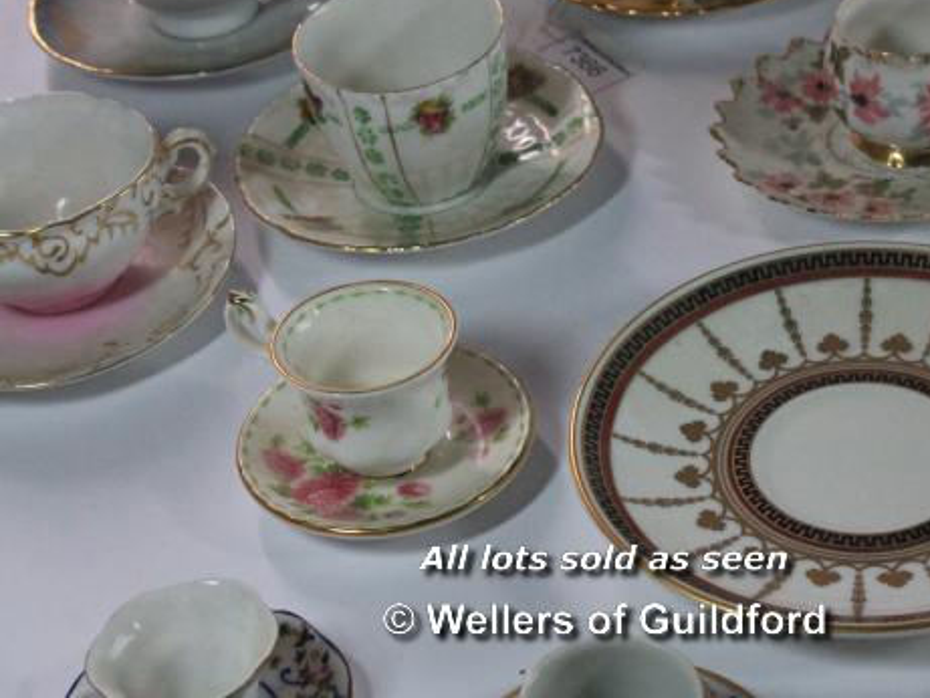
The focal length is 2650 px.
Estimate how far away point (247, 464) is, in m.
0.881
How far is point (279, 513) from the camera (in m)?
0.861
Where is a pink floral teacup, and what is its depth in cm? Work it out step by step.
Location: (362, 368)
Endpoints: (233, 291), (448, 430)
Apparent size = √((448 − 233)² + (430 − 291)²) = 256 px
Real size ≈ 8.6 cm
Depth = focal length × real size ÷ apparent size = 2650 × 8.6 ÷ 256 = 89.0 cm
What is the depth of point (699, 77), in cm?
106.1
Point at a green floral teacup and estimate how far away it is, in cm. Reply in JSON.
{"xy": [408, 87], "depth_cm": 100.2}
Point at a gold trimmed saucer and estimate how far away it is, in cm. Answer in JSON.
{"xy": [154, 55], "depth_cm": 109.9}
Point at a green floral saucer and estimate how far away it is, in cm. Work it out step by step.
Location: (503, 200)
Endpoints: (245, 196), (600, 144)
Apparent size = √((600 − 245)² + (196 − 144)²) = 359 px
Real size ≈ 13.7 cm
Depth = focal length × real size ÷ apparent size = 2650 × 13.7 ÷ 359 = 101.1 cm
